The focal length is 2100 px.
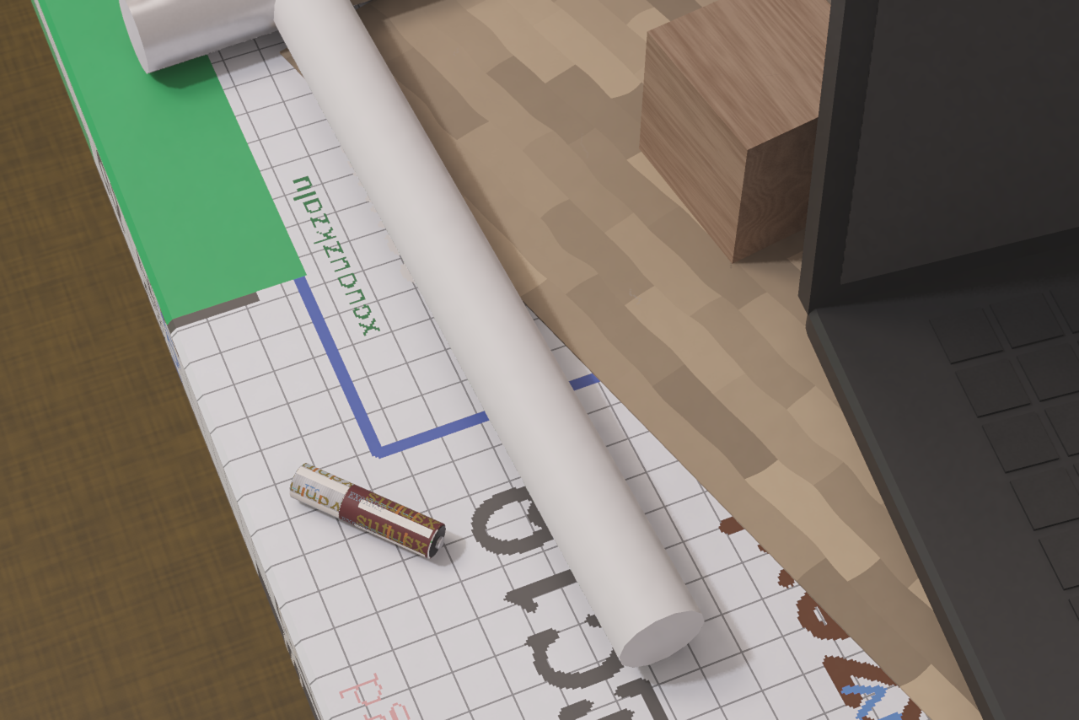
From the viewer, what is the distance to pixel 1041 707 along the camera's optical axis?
1.767ft

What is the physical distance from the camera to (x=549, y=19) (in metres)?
0.69

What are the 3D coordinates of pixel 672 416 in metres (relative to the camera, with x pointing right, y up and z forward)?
(0.038, -0.016, 0.603)

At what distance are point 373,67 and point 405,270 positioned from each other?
0.07m

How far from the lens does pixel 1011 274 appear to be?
2.027 ft

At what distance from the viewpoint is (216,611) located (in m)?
1.53

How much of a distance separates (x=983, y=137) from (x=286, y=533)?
0.722ft

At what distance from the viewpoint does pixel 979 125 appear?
22.45 inches

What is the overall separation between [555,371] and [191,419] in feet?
3.52

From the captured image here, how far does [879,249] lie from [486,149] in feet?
0.44

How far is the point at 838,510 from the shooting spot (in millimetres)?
586

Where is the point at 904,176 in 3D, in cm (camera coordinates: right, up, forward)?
(10.0, 5.0, 57.7)

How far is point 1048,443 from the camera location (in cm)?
58.3

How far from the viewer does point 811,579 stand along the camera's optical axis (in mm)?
573

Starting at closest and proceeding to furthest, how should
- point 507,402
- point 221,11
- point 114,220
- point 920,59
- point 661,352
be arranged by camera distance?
point 920,59, point 507,402, point 661,352, point 221,11, point 114,220

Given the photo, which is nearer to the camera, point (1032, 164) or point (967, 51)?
point (967, 51)

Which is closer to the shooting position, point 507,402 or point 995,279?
point 507,402
